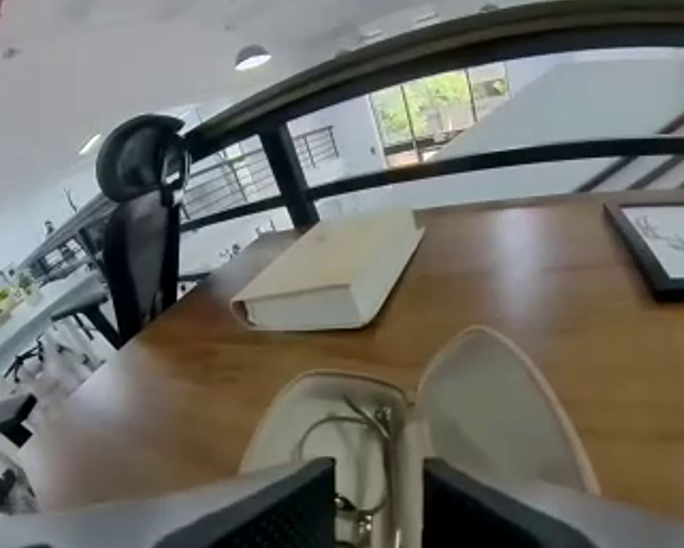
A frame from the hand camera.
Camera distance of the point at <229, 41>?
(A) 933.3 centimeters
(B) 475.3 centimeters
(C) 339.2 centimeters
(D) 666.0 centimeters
B
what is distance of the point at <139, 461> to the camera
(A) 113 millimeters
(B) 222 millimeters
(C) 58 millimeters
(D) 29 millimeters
B
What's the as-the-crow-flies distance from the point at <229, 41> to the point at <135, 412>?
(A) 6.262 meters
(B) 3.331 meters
A
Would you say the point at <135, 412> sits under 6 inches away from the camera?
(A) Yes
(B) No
B
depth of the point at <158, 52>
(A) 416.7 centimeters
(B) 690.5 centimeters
A
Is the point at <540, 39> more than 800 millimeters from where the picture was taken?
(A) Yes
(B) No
B
